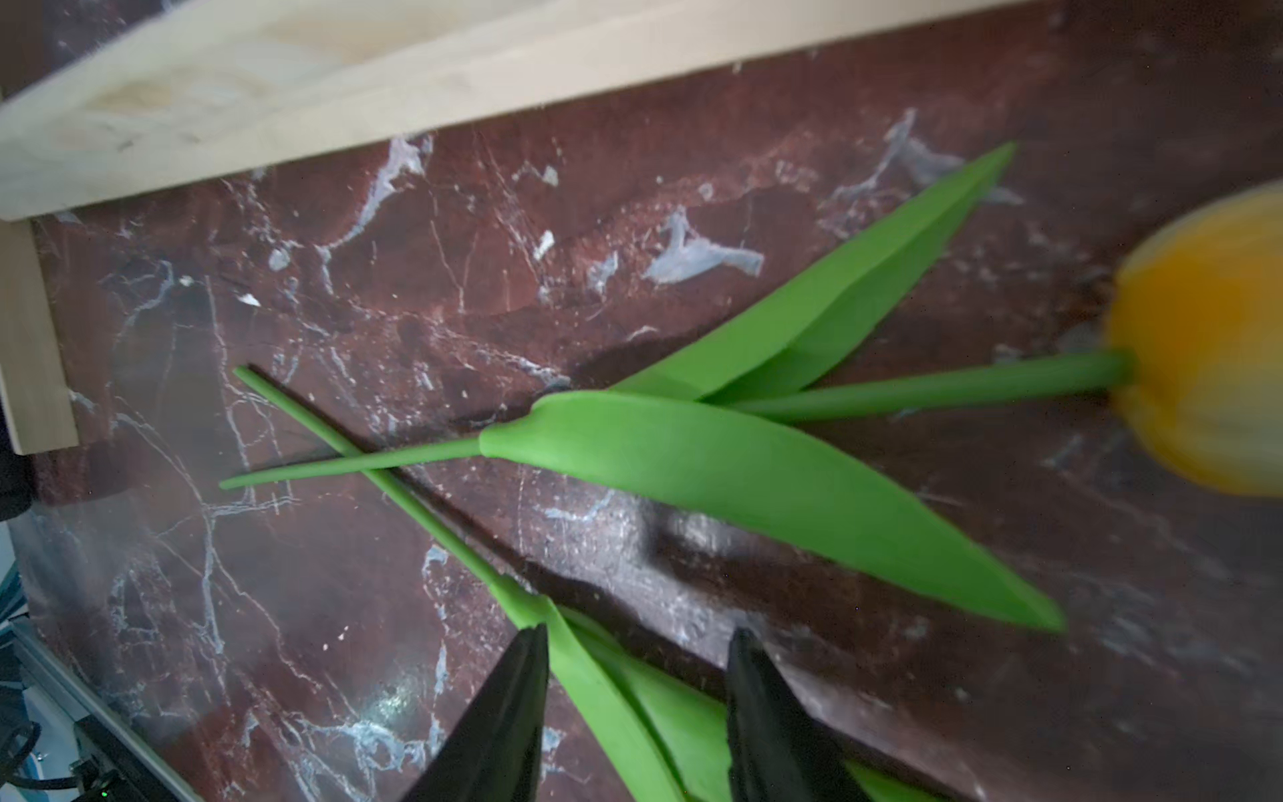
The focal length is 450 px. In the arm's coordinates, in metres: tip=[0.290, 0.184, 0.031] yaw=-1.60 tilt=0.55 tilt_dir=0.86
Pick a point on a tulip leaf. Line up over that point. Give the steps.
Tulip leaf: pixel (625, 716)
Spot straight below the gripper: (668, 600)
Offset right in the image ≈ -0.006 m
Offset up in the image ≈ -0.023 m
Image right, in the arm's axes = (cos(yaw), sin(yaw)) = (cos(-1.60), sin(-1.60)) = (-0.029, -1.000)
Image up, in the arm's axes = (-sin(yaw), cos(yaw)) = (1.000, -0.029)
Move = offset right × image right + offset up × image up = -0.006 × (-0.029, -1.000) + (-0.023) × (1.000, -0.029) = (-0.023, 0.007) m
Goal = tip + move = (0.290, 0.184) + (-0.023, 0.007) = (0.267, 0.191) m
Distance to move = √((-0.023)² + 0.007²) = 0.024 m
Lined up before the move (within 0.02 m)? 0.024 ≥ 0.02, so no
